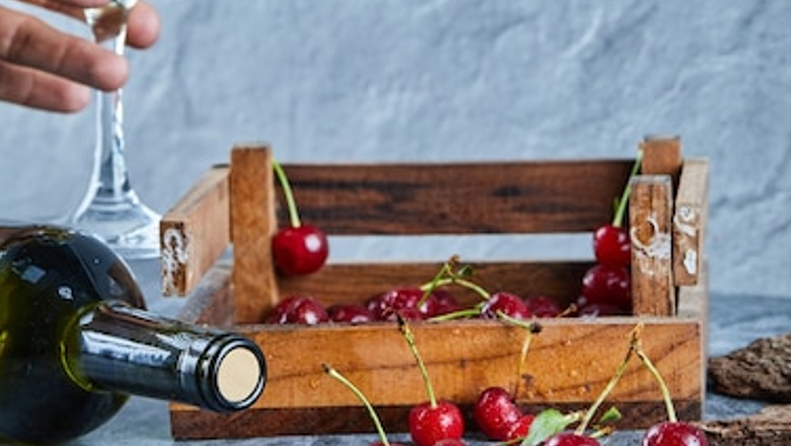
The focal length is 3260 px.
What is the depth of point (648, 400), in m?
1.169
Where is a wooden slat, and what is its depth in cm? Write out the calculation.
Pixel: (442, 348)
Opposite edges: (173, 411), (695, 356)
Size in the image = sqrt((695 - 173)^2 + (411 - 356)^2) = 525 px
Real size ≈ 18.8 cm
Depth = focal length * real size / size in the image = 3260 * 18.8 / 525 = 116.7 cm
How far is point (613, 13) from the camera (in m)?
1.726
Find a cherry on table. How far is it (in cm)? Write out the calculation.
Pixel: (432, 409)
Opposite edges: (404, 318), (440, 440)
Size in the image = sqrt((440 - 404)^2 + (440 - 318)^2) = 127 px
Real size ≈ 4.4 cm
Depth = focal length * real size / size in the image = 3260 * 4.4 / 127 = 112.9 cm
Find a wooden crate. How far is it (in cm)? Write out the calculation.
Pixel: (465, 346)
Opposite edges: (163, 287), (705, 278)
Size in the image = sqrt((705 - 163)^2 + (287 - 278)^2) = 542 px
Real size ≈ 20.0 cm
Depth = focal length * real size / size in the image = 3260 * 20.0 / 542 = 120.3 cm
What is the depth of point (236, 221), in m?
1.268
